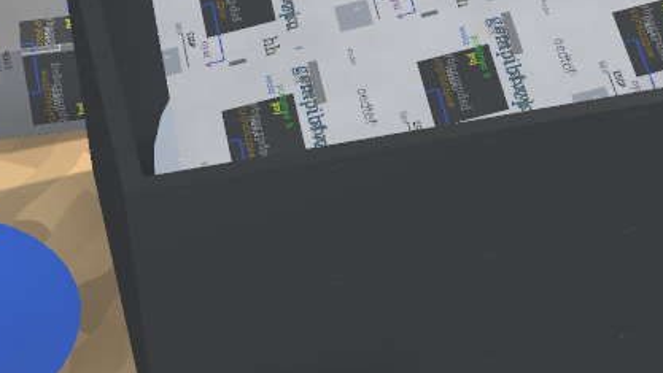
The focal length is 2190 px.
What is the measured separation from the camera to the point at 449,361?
1.057 metres

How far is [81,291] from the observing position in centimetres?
123.3

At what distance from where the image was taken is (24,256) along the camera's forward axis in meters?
1.233

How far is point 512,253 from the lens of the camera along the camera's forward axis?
1022mm

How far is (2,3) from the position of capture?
4.406 feet

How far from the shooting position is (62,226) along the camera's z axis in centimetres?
127.8

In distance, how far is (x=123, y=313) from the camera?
1.217 meters

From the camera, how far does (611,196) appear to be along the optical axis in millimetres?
1013
